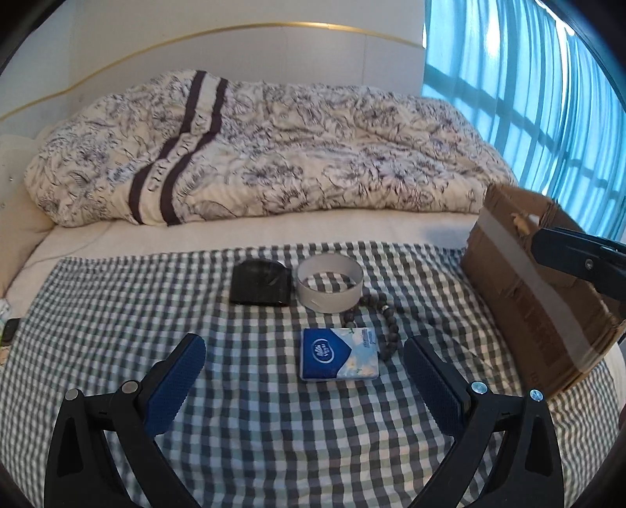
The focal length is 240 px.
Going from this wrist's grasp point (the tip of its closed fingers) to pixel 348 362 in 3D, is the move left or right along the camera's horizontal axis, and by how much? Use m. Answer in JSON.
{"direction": "right", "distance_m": 0.042}

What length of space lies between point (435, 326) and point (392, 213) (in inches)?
10.68

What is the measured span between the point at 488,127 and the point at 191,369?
1.84 metres

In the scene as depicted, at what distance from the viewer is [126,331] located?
238mm

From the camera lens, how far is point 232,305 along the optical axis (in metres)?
0.28

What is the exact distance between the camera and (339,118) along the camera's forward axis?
24.43 inches

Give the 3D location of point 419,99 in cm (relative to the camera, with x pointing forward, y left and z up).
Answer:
(61.4, -40.5, 59.0)

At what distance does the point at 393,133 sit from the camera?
1.824 feet

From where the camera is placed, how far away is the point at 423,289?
30.2 cm

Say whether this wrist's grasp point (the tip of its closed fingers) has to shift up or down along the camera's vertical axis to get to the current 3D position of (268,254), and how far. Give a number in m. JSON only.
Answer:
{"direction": "up", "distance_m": 0.054}

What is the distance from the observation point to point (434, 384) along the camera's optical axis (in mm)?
76

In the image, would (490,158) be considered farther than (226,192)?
Yes

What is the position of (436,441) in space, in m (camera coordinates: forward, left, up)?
(0.157, -0.125, -0.163)

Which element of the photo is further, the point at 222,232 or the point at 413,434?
the point at 222,232

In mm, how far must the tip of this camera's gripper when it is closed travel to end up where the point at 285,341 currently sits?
126

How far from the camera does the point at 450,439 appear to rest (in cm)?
15.5

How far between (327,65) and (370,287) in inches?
43.13

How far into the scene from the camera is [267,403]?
19.5 centimetres

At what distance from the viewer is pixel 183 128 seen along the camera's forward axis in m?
0.55

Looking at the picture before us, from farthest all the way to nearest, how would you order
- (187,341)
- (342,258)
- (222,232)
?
(222,232), (342,258), (187,341)

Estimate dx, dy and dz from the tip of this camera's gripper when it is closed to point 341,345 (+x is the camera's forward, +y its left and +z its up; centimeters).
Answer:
(8.8, -3.7, -3.8)

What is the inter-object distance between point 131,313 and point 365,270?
0.33 meters

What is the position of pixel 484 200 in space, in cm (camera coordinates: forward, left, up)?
(26.0, -25.7, 9.6)

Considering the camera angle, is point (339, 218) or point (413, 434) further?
point (339, 218)

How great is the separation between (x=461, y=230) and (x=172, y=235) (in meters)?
0.58

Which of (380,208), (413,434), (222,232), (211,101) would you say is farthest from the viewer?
(211,101)

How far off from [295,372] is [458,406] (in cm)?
18.2
